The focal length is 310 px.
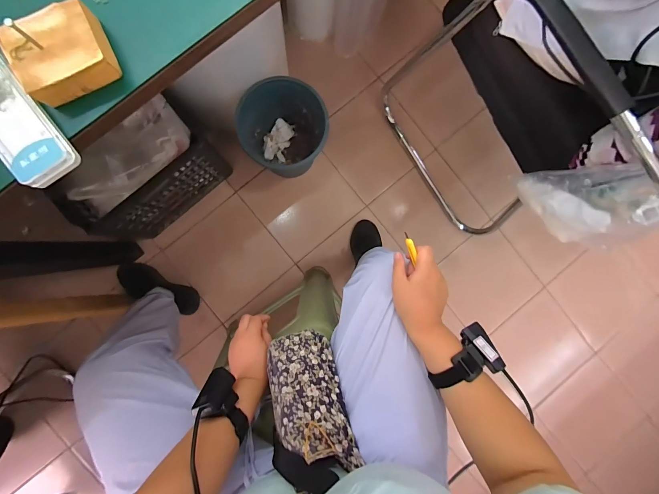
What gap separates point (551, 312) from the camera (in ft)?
3.46

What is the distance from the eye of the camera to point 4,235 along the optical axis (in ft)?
3.35

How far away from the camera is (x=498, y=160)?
1.00 metres

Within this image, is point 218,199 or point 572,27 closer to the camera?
point 572,27

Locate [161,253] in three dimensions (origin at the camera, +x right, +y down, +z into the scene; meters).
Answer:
(-0.567, 0.022, 1.044)

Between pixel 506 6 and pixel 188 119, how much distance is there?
2.268 ft

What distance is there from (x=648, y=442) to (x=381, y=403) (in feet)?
4.12

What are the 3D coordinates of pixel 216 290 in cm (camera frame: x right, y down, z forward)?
(-38.3, 14.8, 104.5)

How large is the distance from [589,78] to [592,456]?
4.052 feet

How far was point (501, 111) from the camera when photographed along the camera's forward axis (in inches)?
25.92

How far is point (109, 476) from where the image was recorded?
0.46m

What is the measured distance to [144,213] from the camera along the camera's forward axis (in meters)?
0.86

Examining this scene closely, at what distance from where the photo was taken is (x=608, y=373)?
1060mm

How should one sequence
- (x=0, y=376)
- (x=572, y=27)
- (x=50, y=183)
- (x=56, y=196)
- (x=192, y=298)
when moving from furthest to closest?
(x=0, y=376)
(x=192, y=298)
(x=56, y=196)
(x=572, y=27)
(x=50, y=183)

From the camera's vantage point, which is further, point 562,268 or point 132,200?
point 562,268

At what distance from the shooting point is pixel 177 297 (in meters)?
0.98

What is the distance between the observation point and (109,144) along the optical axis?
2.529ft

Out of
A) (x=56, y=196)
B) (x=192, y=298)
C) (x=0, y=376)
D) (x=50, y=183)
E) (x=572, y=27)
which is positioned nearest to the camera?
(x=50, y=183)

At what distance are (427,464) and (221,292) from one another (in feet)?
2.69

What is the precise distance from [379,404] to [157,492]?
0.890ft

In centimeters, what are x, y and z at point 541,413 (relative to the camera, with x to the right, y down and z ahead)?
(73.9, 58.3, 108.1)

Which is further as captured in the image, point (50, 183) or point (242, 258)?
point (242, 258)

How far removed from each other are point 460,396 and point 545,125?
543 mm
